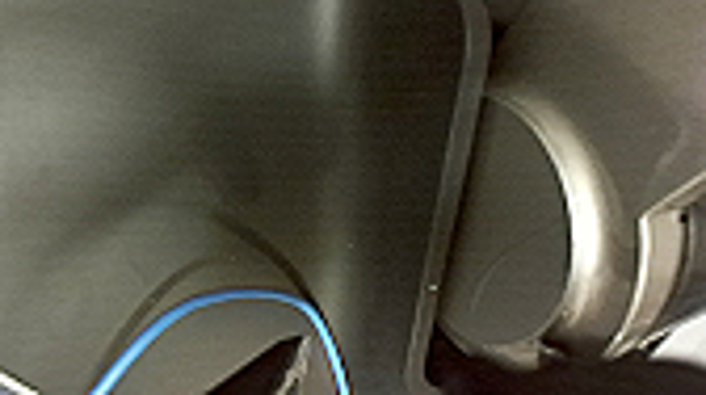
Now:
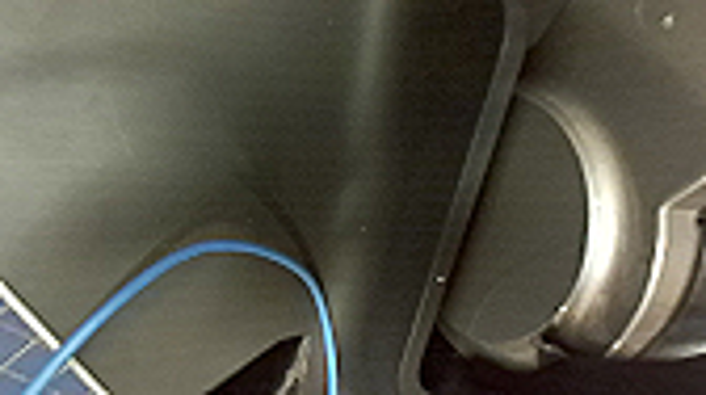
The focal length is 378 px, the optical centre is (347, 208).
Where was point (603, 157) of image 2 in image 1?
[578, 161]
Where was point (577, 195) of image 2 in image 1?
[557, 203]
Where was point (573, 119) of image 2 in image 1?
[544, 123]
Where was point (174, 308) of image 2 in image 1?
[175, 355]
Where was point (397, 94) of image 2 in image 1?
[363, 108]
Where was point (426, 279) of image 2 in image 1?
[419, 289]
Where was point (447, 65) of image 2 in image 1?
[410, 74]
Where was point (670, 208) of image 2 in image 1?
[650, 216]
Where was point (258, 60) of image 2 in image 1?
[212, 99]
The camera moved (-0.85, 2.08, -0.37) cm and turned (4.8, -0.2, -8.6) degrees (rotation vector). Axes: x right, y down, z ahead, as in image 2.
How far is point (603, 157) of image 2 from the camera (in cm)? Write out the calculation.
Match in image 1: (578, 161)
Lens distortion: small
With the camera's turn undone = (578, 161) rotated by (-4.8, 0.2, 8.6) degrees = (581, 228)
Shift in y = 228 - 157 = 71 px
Pixels from centre = 228 - 208 = 20 px
Depth = (focal length · move down - pixels from centre · move ahead) / shift = (378 · 2.08 - 20 · (-0.37)) / 71 = (786.24 - (-7.4)) / 71 = 793.64 / 71 = 11.2 cm
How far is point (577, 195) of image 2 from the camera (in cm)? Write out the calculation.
Match in image 1: (557, 203)
Lens distortion: small
With the camera's turn undone = (557, 203) rotated by (-4.8, 0.2, 8.6) degrees = (556, 266)
Shift in y = 266 - 195 = 71 px
Pixels from centre = 266 - 208 = 58 px
Depth = (focal length · move down - pixels from centre · move ahead) / shift = (378 · 2.08 - 58 · (-0.37)) / 71 = (786.24 - (-21.46)) / 71 = 807.7 / 71 = 11.4 cm
